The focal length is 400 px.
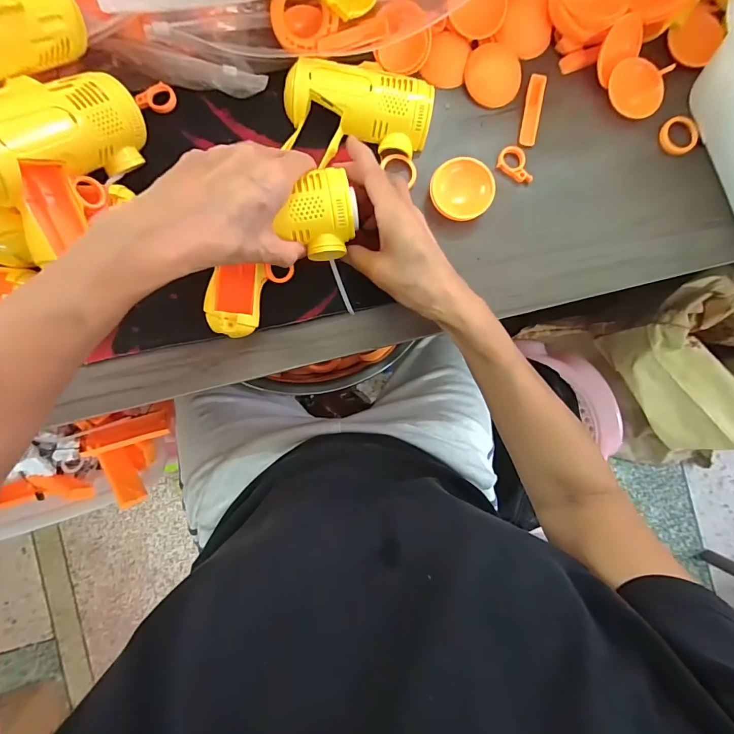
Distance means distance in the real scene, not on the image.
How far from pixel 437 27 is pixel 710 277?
1.833ft

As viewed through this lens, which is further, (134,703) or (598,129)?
(598,129)

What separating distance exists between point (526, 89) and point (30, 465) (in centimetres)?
70.2

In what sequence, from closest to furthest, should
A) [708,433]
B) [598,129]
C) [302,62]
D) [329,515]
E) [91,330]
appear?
[91,330] < [329,515] < [302,62] < [598,129] < [708,433]

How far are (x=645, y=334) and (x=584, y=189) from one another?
1.156 feet

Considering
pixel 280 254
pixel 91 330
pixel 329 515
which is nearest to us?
pixel 91 330

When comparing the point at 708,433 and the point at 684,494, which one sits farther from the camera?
the point at 684,494

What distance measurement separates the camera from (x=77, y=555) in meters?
0.984

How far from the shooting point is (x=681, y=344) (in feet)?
1.973

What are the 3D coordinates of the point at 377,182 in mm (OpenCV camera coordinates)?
(8, -141, 306)

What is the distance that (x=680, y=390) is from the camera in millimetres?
644

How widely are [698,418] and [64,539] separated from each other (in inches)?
54.24

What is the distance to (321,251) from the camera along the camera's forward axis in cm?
33.0

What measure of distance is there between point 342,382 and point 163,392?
0.256m

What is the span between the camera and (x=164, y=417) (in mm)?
539

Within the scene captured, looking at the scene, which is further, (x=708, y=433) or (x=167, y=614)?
(x=708, y=433)

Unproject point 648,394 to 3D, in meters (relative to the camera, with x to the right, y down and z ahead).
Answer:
(0.472, 0.046, 0.673)

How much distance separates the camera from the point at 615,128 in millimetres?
377

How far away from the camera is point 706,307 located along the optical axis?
2.367 feet

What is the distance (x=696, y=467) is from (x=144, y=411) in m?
1.294

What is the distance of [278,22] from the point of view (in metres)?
0.346

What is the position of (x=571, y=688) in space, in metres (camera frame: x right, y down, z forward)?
(0.084, 0.132, 0.164)

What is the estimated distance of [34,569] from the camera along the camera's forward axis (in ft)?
3.191
